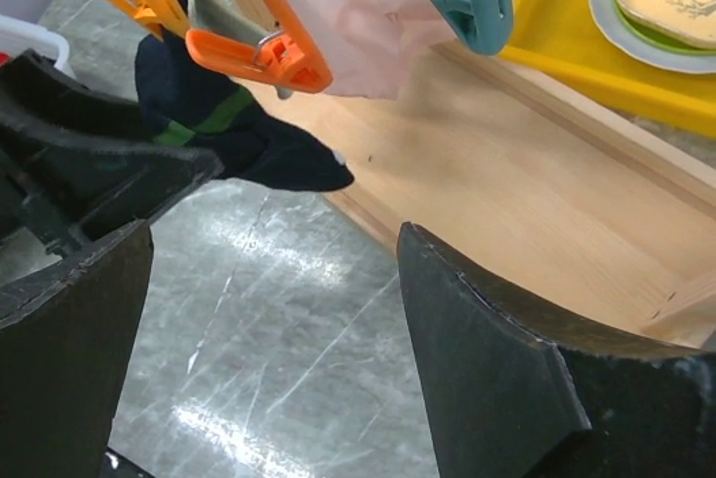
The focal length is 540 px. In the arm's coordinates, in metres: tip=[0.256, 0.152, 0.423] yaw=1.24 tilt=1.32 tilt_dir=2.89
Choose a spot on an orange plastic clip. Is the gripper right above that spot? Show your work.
Orange plastic clip: at (285, 60)
Where the gripper would land: (417, 363)
Error right in the image ≈ -0.013 m
Error up in the image ≈ 0.096 m
Image right, in the arm's axes = (cos(yaw), sin(yaw)) = (cos(1.24), sin(1.24)) = (0.325, 0.946)
Image up, in the arm's axes = (-sin(yaw), cos(yaw)) = (-0.946, 0.325)
Move = error right · image right + error up · image up = -0.013 · (0.325, 0.946) + 0.096 · (-0.946, 0.325) = (-0.095, 0.019) m
Goal = tip + move = (0.256, 0.152) + (-0.095, 0.019) = (0.161, 0.171) m
Length of the move = √((-0.095)² + 0.019²) = 0.097 m
Lined up (within 0.02 m)? 0.097 ≥ 0.02, so no
